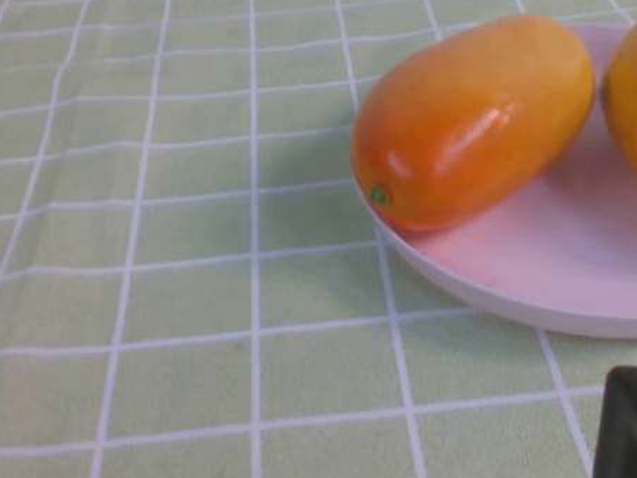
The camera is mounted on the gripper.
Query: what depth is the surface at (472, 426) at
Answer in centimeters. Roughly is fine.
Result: 26
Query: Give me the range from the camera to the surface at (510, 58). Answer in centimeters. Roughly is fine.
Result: 30
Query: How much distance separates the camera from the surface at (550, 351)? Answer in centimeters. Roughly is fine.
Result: 27
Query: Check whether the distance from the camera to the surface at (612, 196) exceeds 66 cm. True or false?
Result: False
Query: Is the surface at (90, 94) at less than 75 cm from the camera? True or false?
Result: True
